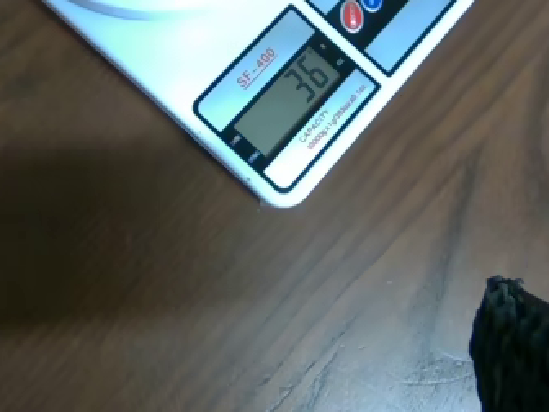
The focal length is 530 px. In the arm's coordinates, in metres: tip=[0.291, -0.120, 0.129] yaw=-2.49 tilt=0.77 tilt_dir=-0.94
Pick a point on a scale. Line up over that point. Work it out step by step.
Scale: at (268, 17)
Where the gripper would land: (220, 309)
Error right in the image ≈ 0.019 m
Error up in the image ≈ 0.125 m
Image right, in the arm's axes = (cos(yaw), sin(yaw)) = (cos(-2.49), sin(-2.49)) = (-0.795, -0.606)
Image up, in the arm's axes = (-sin(yaw), cos(yaw)) = (0.606, -0.795)
Move = error right × image right + error up × image up = 0.019 × (-0.795, -0.606) + 0.125 × (0.606, -0.795) = (0.061, -0.111) m
Target = tip + move = (0.291, -0.120) + (0.061, -0.111) = (0.352, -0.231) m
Distance to move = √(0.061² + (-0.111)²) = 0.127 m
Already lined up (within 0.02 m)? 0.127 ≥ 0.02, so no
